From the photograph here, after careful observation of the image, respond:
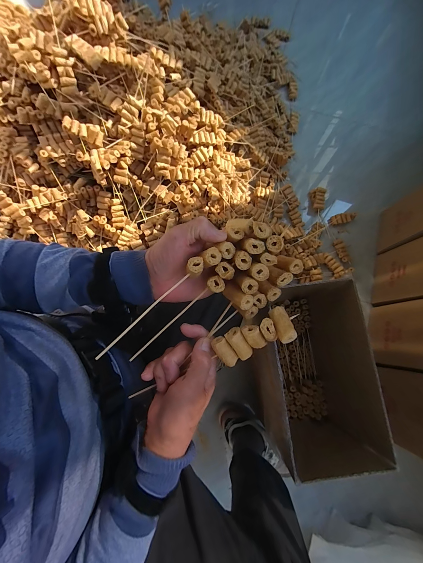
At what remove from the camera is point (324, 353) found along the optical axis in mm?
708

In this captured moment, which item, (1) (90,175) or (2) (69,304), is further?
(1) (90,175)

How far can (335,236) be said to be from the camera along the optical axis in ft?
2.91

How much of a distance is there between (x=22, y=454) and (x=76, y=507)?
0.09m

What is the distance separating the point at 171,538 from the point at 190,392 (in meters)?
0.26

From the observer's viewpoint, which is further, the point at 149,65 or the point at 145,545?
the point at 149,65

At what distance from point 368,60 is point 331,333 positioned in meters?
1.48

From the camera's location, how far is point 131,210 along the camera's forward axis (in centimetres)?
78.3

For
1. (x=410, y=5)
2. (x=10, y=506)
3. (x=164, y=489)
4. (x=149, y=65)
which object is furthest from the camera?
(x=410, y=5)

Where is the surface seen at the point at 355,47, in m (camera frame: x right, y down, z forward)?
(0.762, -1.240, 1.221)

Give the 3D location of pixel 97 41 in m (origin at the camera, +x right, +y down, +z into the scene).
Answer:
(-0.309, -0.650, 0.625)

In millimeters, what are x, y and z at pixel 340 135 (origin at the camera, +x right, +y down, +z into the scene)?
(555, -628, 991)

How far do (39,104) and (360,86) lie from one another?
1370 millimetres

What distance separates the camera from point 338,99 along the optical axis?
1081mm

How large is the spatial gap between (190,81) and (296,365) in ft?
3.19

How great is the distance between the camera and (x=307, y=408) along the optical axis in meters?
0.68

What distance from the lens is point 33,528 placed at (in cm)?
18.8

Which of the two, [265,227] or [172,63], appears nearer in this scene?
[265,227]

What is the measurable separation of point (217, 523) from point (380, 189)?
3.860 feet

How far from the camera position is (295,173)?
950mm

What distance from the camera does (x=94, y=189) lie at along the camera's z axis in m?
0.72

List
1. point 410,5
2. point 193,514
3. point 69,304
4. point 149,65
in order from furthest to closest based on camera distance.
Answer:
point 410,5 → point 149,65 → point 193,514 → point 69,304

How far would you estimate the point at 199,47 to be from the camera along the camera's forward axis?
78.9 cm
